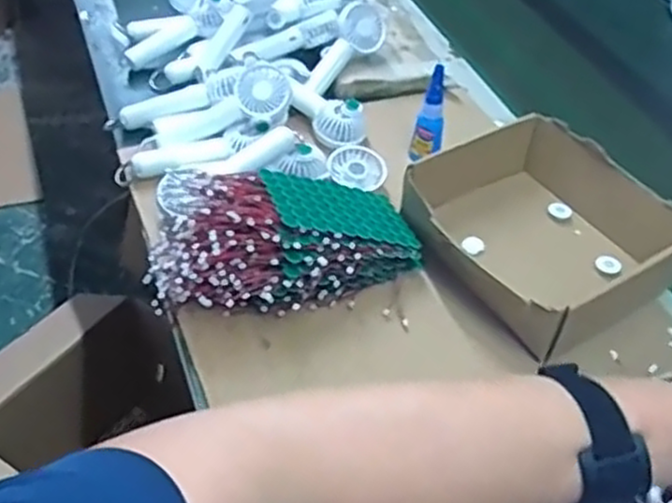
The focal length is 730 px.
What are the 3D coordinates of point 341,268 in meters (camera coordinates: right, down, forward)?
(0.005, 0.015, 0.615)

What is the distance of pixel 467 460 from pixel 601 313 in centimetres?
33.0

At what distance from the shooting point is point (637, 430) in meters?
0.344

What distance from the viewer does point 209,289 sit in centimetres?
58.4

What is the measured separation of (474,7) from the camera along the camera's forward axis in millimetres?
1269

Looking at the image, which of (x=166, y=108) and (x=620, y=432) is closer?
(x=620, y=432)

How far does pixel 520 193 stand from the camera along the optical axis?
29.83 inches

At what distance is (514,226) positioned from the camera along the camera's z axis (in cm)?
72.5

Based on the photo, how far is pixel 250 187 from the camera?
62.9 cm

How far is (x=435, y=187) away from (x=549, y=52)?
62.7 cm

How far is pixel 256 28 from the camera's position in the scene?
2.828 feet

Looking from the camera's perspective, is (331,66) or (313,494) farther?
(331,66)

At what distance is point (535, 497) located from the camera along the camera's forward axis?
1.085ft

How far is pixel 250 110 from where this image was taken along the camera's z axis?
75.0cm

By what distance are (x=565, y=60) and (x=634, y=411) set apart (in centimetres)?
97.6

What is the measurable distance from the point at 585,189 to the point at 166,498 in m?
0.534

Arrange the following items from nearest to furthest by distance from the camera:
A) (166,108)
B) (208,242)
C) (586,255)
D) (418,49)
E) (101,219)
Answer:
(208,242), (586,255), (166,108), (418,49), (101,219)

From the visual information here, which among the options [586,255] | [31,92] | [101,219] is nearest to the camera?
[586,255]

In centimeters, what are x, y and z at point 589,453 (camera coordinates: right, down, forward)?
(12.0, 9.6, 34.0)

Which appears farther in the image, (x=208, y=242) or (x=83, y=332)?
(x=83, y=332)

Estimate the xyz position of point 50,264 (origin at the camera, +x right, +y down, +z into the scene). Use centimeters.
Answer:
(-64.6, 2.9, 168.1)

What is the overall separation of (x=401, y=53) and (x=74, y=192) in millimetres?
1176

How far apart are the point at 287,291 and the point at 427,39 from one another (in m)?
0.490
